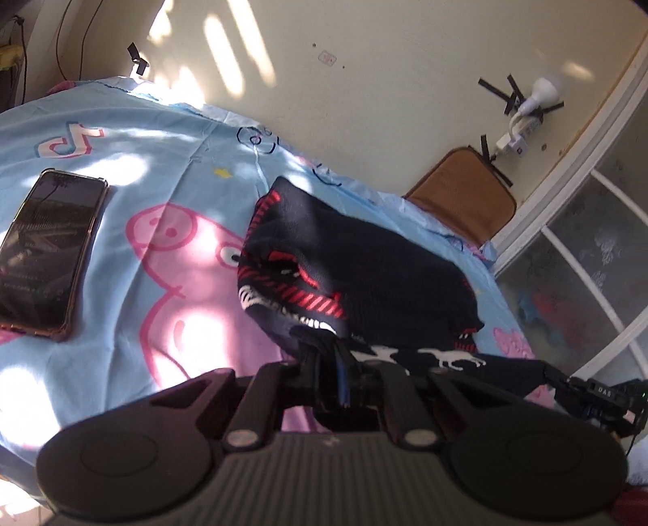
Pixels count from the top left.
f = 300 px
How much distance lies between the small dark navy sweater seen at <364, 275> and point <346, 103>, point to point?
Answer: 44.4cm
The small dark navy sweater seen at <364, 275> is how far from the camera?
Answer: 31.6cm
what's the real distance the blue cartoon bed sheet seen at <162, 182> to the brown cushion seen at <461, 194>
Answer: 72.3cm
How far away from the viewer does point <468, 444> sit?
Answer: 5.4cm
